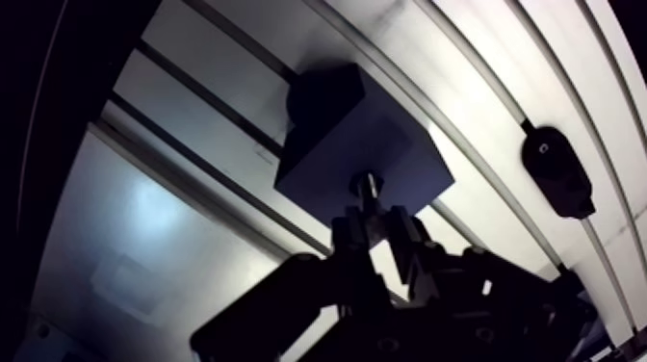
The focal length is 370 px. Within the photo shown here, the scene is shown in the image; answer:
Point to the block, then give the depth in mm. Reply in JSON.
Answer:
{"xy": [361, 144], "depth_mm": 192}

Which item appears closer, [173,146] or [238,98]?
[238,98]

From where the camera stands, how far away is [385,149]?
0.632ft

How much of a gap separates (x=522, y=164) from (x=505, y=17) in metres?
0.12

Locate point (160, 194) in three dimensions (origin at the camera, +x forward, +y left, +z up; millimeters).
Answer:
(288, 123, -8)

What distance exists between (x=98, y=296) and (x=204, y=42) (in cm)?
32.2

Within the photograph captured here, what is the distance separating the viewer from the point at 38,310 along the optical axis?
0.41 m

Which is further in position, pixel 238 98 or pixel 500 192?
pixel 500 192

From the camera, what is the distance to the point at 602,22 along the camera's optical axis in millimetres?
198

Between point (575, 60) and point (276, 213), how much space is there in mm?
278

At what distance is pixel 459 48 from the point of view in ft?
0.76

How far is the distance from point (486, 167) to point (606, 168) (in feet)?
0.44

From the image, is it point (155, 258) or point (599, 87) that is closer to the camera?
point (599, 87)

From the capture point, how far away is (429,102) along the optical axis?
0.25 m

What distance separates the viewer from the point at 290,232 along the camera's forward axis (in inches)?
12.48

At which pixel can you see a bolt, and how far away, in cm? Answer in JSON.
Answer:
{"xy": [364, 190], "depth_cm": 19.4}

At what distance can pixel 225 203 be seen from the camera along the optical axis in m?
0.31

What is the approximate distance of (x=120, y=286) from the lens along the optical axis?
357mm

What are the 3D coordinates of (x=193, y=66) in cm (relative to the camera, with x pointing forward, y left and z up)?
(24.3, 8.2, 8.3)
